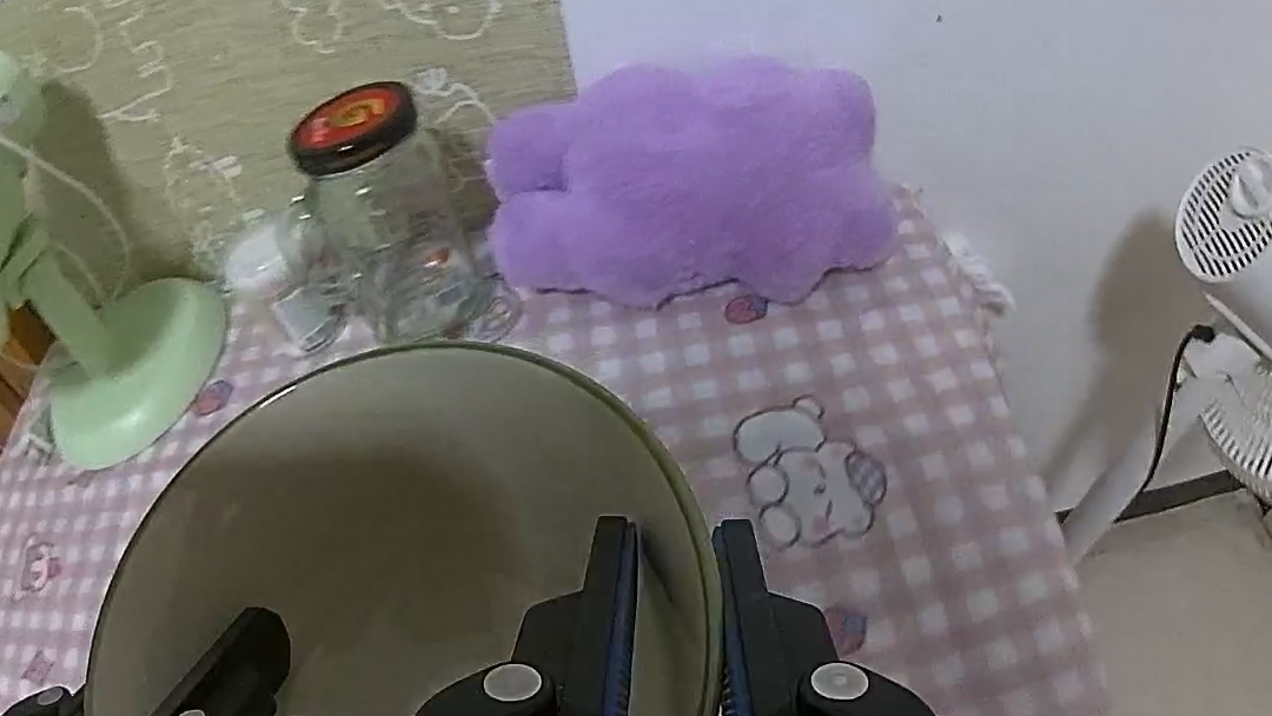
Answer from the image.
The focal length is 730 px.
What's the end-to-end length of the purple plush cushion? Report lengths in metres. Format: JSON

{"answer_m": 0.217}

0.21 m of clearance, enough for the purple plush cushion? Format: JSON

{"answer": true}

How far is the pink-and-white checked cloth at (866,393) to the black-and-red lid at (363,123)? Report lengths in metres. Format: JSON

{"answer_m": 0.285}

